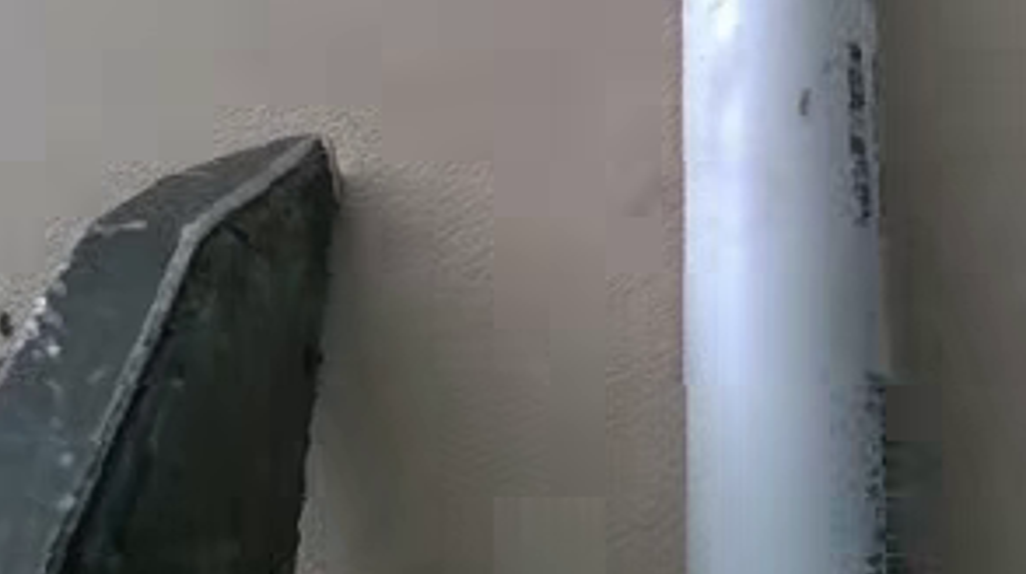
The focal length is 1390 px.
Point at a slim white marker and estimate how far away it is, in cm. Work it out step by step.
Pixel: (789, 313)
Opposite edges: (686, 145), (878, 142)
Span in the image = √((878 − 686)² + (145 − 142)²) = 192 px
Physical span ≈ 1.3 cm
Depth = focal length × physical span / span in the image = 1390 × 1.3 / 192 = 9.4 cm
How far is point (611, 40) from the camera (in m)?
0.110
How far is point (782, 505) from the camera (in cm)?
8.4
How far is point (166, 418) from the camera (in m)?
0.066
